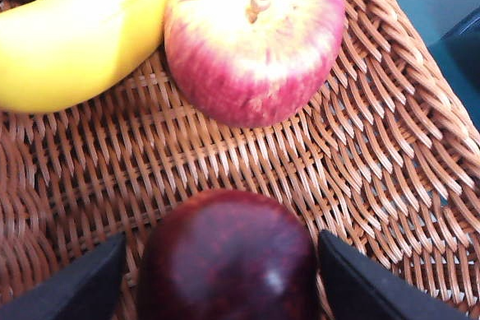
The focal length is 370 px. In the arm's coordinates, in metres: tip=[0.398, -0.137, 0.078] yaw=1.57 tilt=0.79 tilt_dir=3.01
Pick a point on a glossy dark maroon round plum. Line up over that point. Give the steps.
Glossy dark maroon round plum: at (229, 271)
Going straight down, the gripper lands at: (226, 242)
Gap right in the image: about -0.002 m
Gap up in the image: about -0.011 m
Image right, in the arm's axes = (cos(yaw), sin(yaw)) = (cos(1.57), sin(1.57)) = (0.001, 1.000)
Image up, in the arm's axes = (-sin(yaw), cos(yaw)) = (-1.000, 0.001)
Move = gap right * image right + gap up * image up = -0.002 * (0.001, 1.000) + (-0.011) * (-1.000, 0.001) = (0.011, -0.002) m
Goal = tip + move = (0.398, -0.137) + (0.011, -0.002) = (0.409, -0.139) m
Length of the move = sqrt(0.011^2 + (-0.002)^2) = 0.011 m
Already lined up (within 0.02 m)? 0.011 < 0.02, so yes
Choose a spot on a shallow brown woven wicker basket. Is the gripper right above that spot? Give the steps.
Shallow brown woven wicker basket: at (225, 169)
Going straight down, the gripper lands at: (226, 242)
Gap right in the image: about 0.005 m
Gap up in the image: about 0.042 m
Image right, in the arm's axes = (cos(yaw), sin(yaw)) = (cos(1.57), sin(1.57)) = (0.001, 1.000)
Image up, in the arm's axes = (-sin(yaw), cos(yaw)) = (-1.000, 0.001)
Move = gap right * image right + gap up * image up = 0.005 * (0.001, 1.000) + 0.042 * (-1.000, 0.001) = (-0.042, 0.005) m
Goal = tip + move = (0.398, -0.137) + (-0.042, 0.005) = (0.356, -0.132) m
Length of the move = sqrt((-0.042)^2 + 0.005^2) = 0.042 m
Lined up (within 0.02 m)? 0.042 >= 0.02, so no
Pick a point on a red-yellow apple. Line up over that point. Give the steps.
Red-yellow apple: at (254, 33)
Going straight down, the gripper lands at: (226, 242)
Gap right in the image: about 0.007 m
Gap up in the image: about 0.065 m
Image right, in the arm's axes = (cos(yaw), sin(yaw)) = (cos(1.57), sin(1.57)) = (0.001, 1.000)
Image up, in the arm's axes = (-sin(yaw), cos(yaw)) = (-1.000, 0.001)
Move = gap right * image right + gap up * image up = 0.007 * (0.001, 1.000) + 0.065 * (-1.000, 0.001) = (-0.065, 0.007) m
Goal = tip + move = (0.398, -0.137) + (-0.065, 0.007) = (0.333, -0.130) m
Length of the move = sqrt((-0.065)^2 + 0.007^2) = 0.065 m
Already lined up (within 0.02 m)? 0.065 >= 0.02, so no
